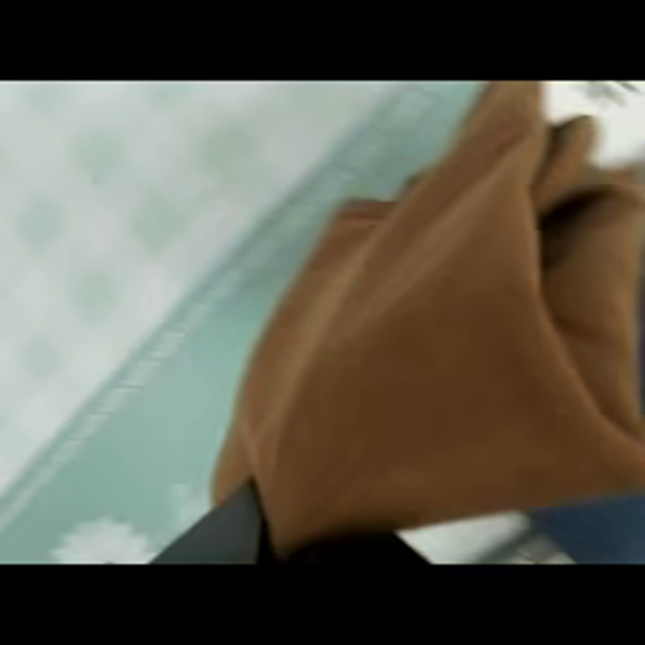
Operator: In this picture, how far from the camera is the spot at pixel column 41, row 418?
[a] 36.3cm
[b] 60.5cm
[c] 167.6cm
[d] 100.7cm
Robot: [b] 60.5cm
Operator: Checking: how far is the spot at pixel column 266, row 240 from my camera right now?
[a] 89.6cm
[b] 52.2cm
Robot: [b] 52.2cm
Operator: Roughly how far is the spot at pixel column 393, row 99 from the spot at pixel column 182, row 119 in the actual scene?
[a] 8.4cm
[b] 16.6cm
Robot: [b] 16.6cm
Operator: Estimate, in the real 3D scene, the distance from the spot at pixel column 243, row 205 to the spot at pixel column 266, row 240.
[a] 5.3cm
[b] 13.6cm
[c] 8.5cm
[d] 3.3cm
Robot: [d] 3.3cm
